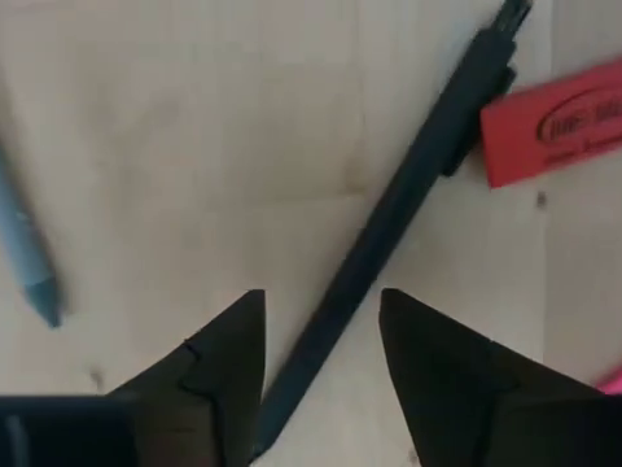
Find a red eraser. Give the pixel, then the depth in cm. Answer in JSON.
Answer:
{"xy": [582, 116], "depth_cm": 10.5}

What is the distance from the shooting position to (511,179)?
10.7 centimetres

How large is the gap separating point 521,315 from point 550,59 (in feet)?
0.222

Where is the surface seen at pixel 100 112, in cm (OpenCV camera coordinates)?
(-5.6, -3.2, 10.8)

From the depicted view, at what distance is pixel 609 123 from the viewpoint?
10.5 cm

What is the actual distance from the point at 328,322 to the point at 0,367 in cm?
10.2

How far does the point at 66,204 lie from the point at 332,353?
0.086m

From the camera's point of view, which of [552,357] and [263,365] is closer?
[263,365]

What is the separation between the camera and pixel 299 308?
12.0cm

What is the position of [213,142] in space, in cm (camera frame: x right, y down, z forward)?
(-2.6, -2.4, 11.0)

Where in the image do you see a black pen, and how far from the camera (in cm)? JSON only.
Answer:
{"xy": [393, 221], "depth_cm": 11.2}

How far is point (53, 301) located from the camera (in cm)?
11.8

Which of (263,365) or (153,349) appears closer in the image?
(263,365)

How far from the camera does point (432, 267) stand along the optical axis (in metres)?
0.118

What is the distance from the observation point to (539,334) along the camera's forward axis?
122mm

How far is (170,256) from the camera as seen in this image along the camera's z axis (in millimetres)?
116

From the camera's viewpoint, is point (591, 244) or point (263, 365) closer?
point (263, 365)

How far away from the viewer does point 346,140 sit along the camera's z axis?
11.1cm
